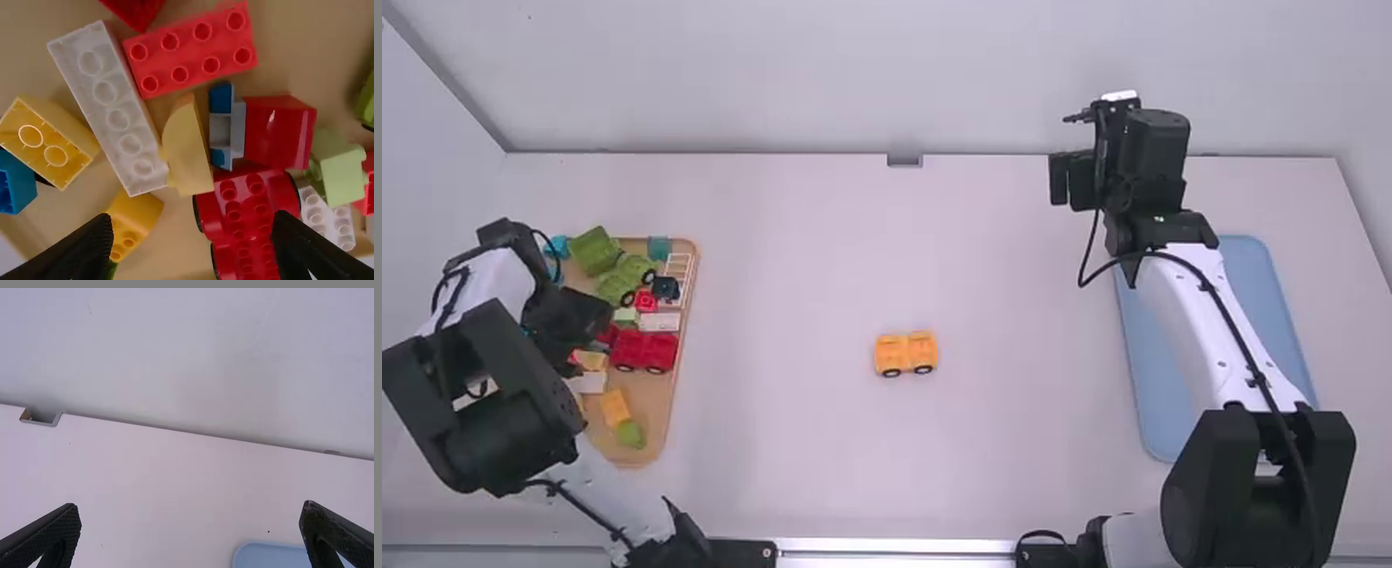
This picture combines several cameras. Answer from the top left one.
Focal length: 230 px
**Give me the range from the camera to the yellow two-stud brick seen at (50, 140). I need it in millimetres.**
Roughly 127 mm

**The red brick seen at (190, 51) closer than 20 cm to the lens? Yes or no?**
Yes

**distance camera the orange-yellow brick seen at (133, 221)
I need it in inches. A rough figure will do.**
Roughly 6 in

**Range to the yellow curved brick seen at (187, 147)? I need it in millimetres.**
Roughly 118 mm

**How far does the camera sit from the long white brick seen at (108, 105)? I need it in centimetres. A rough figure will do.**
Roughly 13 cm

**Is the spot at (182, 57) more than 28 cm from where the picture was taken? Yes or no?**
No

